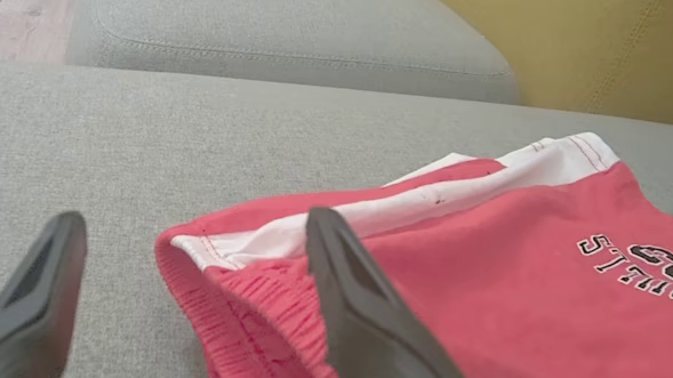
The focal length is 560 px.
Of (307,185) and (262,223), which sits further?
(307,185)

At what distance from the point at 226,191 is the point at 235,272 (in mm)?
121

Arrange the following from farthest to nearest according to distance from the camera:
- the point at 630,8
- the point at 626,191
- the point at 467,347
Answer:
1. the point at 630,8
2. the point at 626,191
3. the point at 467,347

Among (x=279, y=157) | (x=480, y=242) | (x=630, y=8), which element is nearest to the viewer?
(x=480, y=242)

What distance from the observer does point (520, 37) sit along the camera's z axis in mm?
839

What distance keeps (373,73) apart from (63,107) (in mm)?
407

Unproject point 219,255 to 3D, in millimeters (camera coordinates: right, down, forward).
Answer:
(-43, 25, 203)

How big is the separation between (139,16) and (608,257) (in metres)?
0.506

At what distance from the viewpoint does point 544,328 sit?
25.7 centimetres

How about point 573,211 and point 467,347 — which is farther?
point 573,211

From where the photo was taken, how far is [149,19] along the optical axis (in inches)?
23.43

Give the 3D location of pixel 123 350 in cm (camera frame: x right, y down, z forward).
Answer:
(-8.3, 6.5, 21.1)

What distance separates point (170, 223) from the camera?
275mm

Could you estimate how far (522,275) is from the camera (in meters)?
0.287

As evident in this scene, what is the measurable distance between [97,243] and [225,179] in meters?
0.090

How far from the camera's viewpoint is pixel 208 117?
0.380 meters

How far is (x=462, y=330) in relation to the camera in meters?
0.237

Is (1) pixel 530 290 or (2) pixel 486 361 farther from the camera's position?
(1) pixel 530 290

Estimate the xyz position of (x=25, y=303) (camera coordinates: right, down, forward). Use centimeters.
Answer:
(-4.4, 1.7, 7.3)

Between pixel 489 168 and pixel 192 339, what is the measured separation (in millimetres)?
197

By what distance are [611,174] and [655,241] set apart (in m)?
0.057

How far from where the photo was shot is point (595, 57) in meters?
0.751

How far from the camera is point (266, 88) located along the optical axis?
459 mm
